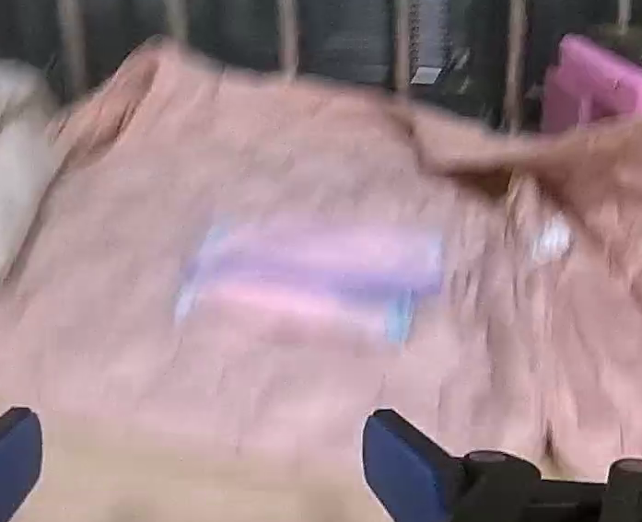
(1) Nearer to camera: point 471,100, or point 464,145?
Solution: point 464,145
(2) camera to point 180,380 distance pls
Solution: approximately 376 millimetres
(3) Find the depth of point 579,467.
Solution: approximately 312 millimetres
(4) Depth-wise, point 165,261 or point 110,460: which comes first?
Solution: point 110,460
